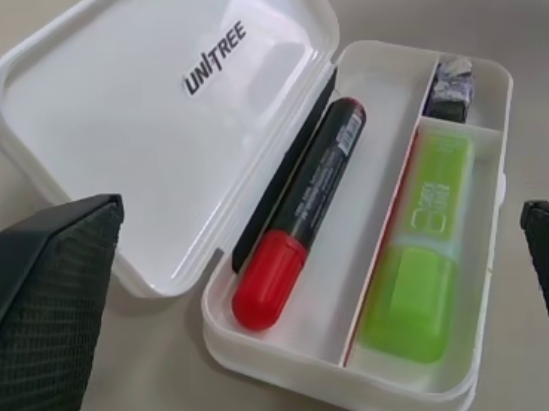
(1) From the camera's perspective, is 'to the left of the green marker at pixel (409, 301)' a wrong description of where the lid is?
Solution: No
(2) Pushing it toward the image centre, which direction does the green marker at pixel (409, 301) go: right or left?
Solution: Left
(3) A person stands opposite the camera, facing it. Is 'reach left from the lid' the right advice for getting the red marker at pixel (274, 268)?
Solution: Yes
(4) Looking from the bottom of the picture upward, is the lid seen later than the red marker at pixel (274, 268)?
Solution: Yes
